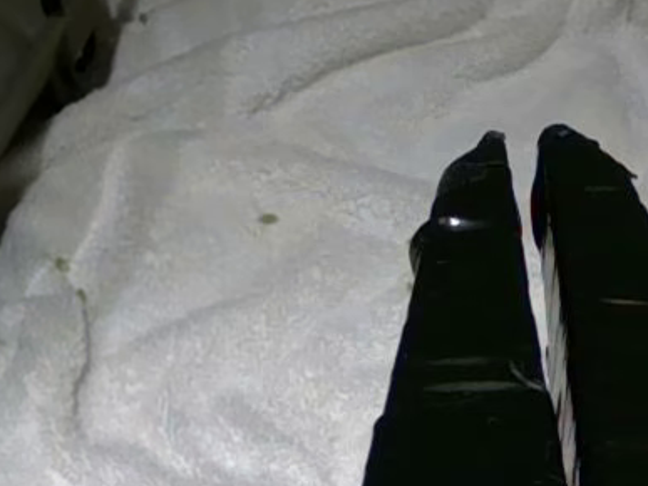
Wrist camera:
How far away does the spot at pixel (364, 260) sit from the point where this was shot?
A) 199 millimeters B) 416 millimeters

B

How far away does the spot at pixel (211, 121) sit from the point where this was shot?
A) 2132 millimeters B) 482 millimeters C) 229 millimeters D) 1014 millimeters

B

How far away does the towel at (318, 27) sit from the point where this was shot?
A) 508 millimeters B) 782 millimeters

A

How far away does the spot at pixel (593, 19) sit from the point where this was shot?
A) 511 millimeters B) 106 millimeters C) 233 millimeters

A

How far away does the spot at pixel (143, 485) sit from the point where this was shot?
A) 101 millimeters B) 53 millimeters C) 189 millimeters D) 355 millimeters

D

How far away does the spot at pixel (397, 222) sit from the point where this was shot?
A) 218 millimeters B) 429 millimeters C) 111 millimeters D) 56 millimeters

B

